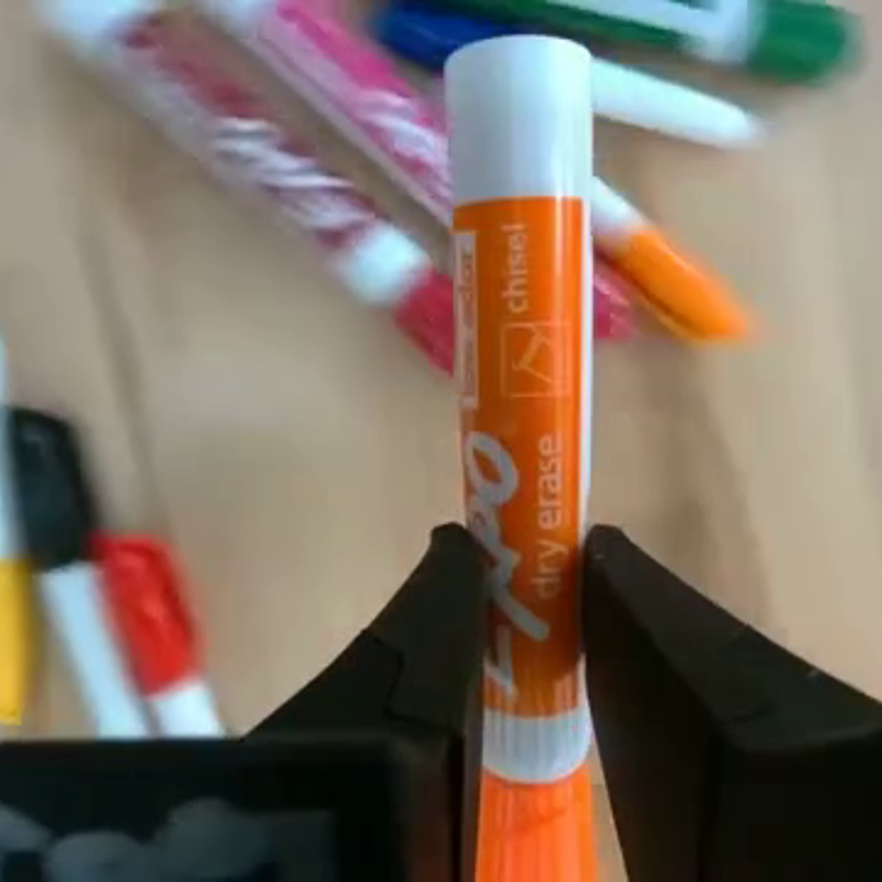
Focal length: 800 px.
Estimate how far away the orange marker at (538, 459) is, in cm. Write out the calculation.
True size ≈ 1.5 cm
Edges: (463, 461), (588, 458)
Size in the image = sqrt((588 - 463)^2 + (461 - 458)^2) = 125 px
Distance = focal length * true size / size in the image = 800 * 1.5 / 125 = 9.6 cm
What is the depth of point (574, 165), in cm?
9.2
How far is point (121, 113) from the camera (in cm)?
17.8
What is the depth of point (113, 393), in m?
0.182
